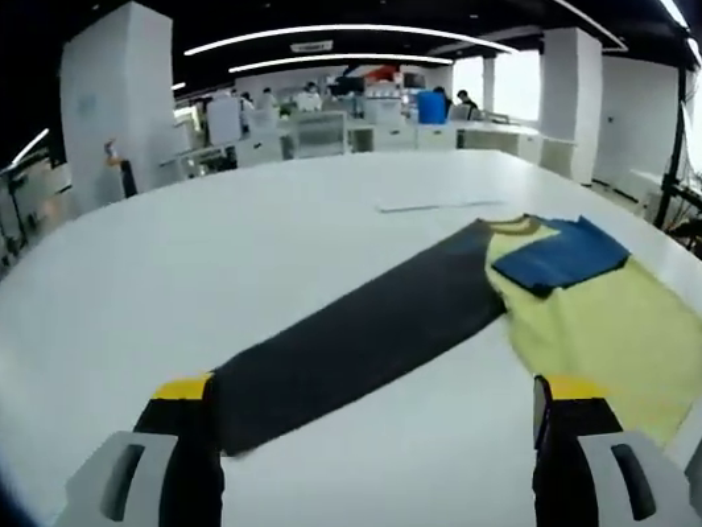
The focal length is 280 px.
### depth of the spot at column 318, row 460
15.6 cm.

### Which is nearer to the camera, would you say: the spot at column 276, row 447 or the spot at column 227, row 221?
The spot at column 276, row 447.

### Looking at this photo, what's the depth of the spot at column 399, row 136?
226.7 cm.

### Depth of the spot at column 284, row 139 from the viewer?
214.4 cm.

### For this image, is the spot at column 491, row 283 less than 70 cm away from the camera?
Yes.

### Could you tell me how far apart the spot at column 414, row 87 and the spot at column 491, row 283 really are?
566.4 cm.

### Give me the range from the camera to the spot at column 414, row 87.
463.8 cm.

